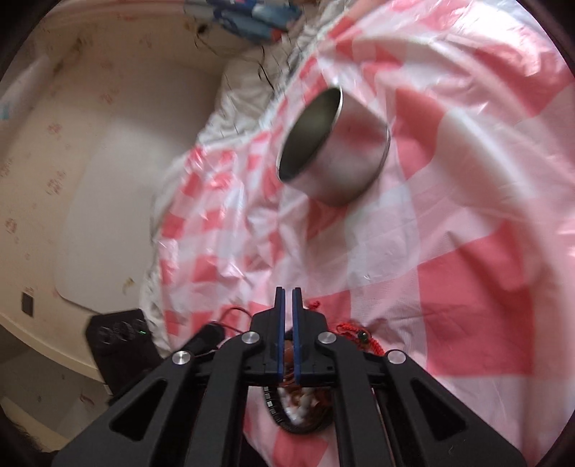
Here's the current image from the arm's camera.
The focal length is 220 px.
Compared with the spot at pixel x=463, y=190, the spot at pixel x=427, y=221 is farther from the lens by 25 mm.
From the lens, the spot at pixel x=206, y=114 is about 907 mm away.
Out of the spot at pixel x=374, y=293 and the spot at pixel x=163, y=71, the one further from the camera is the spot at pixel x=163, y=71.
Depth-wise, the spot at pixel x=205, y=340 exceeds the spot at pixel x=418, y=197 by 43 mm.
